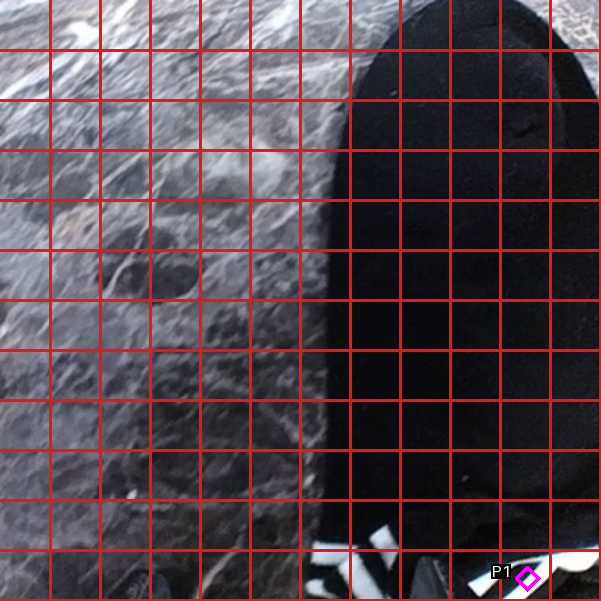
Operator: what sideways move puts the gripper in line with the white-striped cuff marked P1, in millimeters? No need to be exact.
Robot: Right by 48 mm.
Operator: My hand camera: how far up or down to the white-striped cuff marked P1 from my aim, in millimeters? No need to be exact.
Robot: Down by 5 mm.
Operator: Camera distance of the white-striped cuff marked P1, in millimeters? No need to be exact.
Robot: 97 mm.
